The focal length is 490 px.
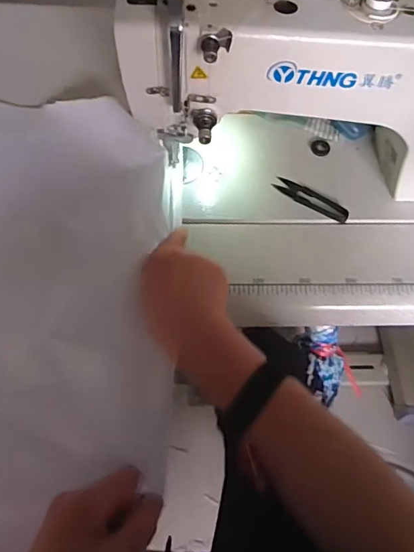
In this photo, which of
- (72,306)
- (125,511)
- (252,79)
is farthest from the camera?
(72,306)

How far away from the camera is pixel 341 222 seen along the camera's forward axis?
0.570 meters

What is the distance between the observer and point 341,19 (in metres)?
0.399

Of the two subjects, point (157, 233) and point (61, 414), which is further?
point (157, 233)

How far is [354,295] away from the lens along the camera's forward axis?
0.537 meters

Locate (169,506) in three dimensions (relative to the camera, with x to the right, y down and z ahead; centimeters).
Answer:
(-7.3, 46.1, 109.6)

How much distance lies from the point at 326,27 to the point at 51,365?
1.280ft

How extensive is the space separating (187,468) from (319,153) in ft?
2.536

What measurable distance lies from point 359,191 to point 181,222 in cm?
22.5

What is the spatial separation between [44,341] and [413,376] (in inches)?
39.13

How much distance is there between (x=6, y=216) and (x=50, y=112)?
0.145 m

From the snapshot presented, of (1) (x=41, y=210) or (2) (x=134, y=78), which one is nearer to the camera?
(2) (x=134, y=78)

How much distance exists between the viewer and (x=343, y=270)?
0.542 meters

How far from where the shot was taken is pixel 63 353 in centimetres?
46.9

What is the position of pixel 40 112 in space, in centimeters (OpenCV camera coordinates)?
(-21.0, -20.7, 59.8)

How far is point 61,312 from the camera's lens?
0.485 metres

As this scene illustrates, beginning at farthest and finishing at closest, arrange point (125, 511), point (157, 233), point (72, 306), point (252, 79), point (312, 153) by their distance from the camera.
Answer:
1. point (312, 153)
2. point (157, 233)
3. point (72, 306)
4. point (252, 79)
5. point (125, 511)

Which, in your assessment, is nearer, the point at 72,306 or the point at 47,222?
the point at 72,306

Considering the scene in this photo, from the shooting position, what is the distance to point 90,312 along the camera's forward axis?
48.9cm

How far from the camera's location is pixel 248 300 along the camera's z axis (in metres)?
0.531

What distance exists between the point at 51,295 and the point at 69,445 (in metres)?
0.137

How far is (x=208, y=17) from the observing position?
38.9 cm

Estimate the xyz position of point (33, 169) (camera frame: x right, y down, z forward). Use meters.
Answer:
(-0.207, -0.129, 0.580)
